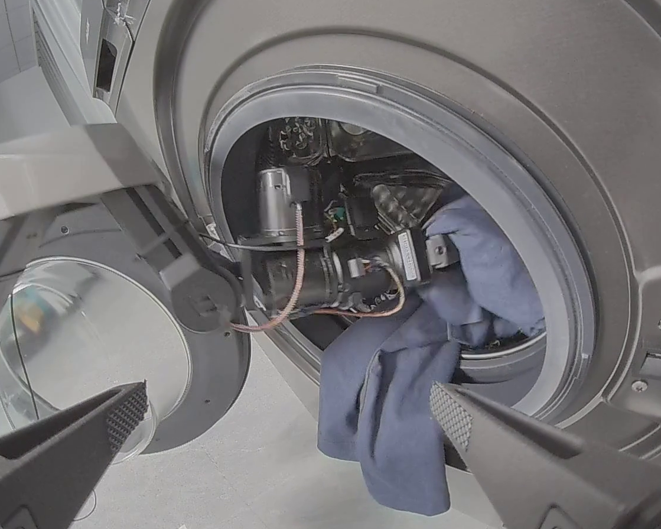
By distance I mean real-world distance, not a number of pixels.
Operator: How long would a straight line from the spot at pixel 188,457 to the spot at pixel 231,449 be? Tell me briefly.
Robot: ~13.8 centimeters
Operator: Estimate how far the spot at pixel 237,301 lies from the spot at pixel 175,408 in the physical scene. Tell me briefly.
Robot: I'd say 31.1 centimeters.
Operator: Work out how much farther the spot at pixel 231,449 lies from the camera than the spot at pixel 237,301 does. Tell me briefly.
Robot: 45.3 centimeters.
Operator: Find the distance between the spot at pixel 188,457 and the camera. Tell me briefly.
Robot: The spot at pixel 188,457 sits about 69.2 centimeters away.
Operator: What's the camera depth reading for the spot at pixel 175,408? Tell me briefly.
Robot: Close to 41.3 centimeters.
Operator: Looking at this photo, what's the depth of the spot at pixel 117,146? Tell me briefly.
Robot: That's 18.1 centimeters.
